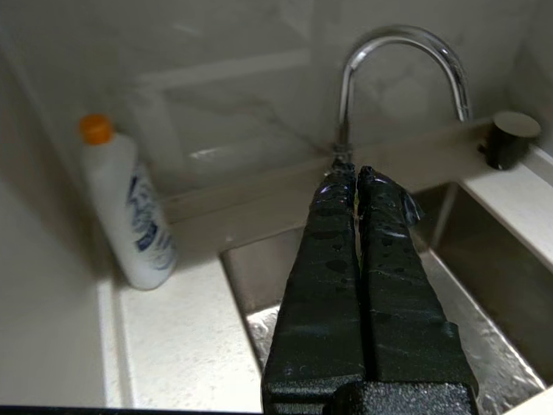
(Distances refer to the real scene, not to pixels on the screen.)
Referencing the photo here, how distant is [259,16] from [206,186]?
0.30m

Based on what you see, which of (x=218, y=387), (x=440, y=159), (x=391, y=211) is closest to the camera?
(x=391, y=211)

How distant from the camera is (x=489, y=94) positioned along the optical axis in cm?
84.0

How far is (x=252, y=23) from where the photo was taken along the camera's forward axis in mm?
588

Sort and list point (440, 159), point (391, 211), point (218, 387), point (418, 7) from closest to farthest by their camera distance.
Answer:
1. point (391, 211)
2. point (218, 387)
3. point (418, 7)
4. point (440, 159)

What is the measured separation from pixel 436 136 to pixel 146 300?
2.172ft

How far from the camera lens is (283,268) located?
0.77 m

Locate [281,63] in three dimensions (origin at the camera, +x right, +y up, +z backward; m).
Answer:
(0.010, 0.230, -0.641)

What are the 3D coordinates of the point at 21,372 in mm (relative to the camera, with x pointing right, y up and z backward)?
(-216, -141, -358)

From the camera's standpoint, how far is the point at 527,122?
760 mm

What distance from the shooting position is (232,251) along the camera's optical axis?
697 mm

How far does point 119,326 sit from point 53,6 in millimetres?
415

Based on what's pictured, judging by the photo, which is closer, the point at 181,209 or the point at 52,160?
the point at 52,160

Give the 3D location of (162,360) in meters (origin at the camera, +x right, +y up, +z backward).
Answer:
(-0.152, -0.207, -0.551)

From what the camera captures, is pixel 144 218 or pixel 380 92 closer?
pixel 144 218

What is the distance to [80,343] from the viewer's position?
0.48 m

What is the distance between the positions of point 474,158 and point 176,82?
62.8cm

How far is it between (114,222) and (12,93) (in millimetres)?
194

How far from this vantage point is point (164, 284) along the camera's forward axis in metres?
0.64

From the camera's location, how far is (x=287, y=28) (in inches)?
23.94

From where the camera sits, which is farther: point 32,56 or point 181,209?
point 181,209

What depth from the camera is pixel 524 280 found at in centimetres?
69.1

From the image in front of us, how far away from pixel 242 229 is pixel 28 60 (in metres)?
0.39
